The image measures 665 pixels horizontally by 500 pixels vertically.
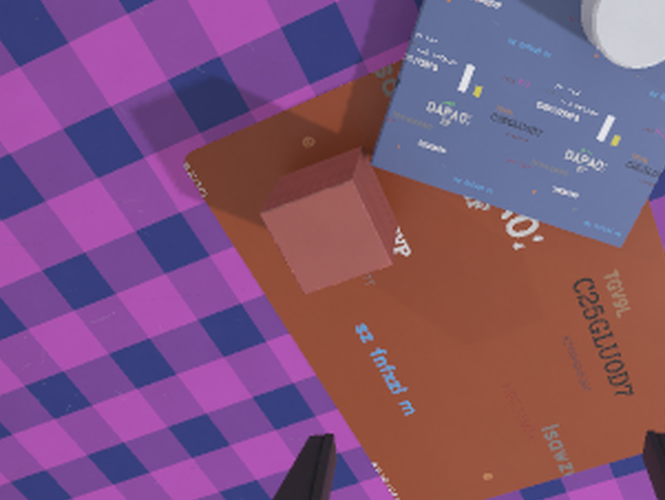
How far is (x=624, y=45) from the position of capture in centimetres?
24.0

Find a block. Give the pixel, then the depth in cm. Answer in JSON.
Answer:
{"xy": [332, 220], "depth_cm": 28.7}

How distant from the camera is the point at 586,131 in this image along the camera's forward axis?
0.926ft

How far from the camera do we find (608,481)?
1.291 feet

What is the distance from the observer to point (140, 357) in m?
0.40

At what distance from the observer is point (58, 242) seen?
366mm

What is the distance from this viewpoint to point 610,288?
33.0 centimetres

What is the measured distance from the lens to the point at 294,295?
1.181 ft

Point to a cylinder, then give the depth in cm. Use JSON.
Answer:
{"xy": [637, 12], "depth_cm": 23.3}
